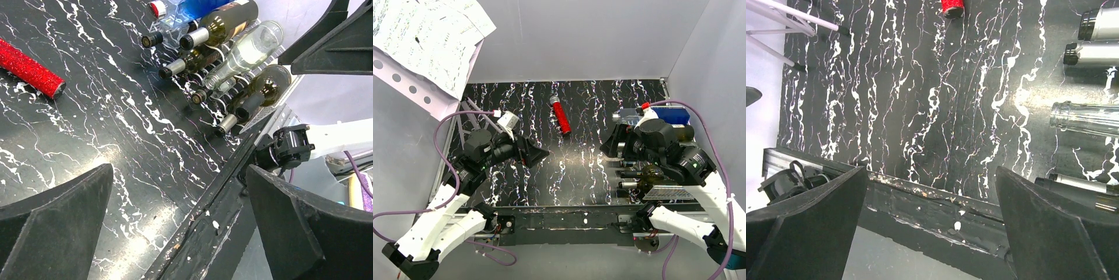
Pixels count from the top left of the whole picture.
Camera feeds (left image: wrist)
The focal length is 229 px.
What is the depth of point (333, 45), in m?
0.23
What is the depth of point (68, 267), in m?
0.09
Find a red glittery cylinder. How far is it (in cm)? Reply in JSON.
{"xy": [29, 67], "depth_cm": 38.8}
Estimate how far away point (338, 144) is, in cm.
46.7
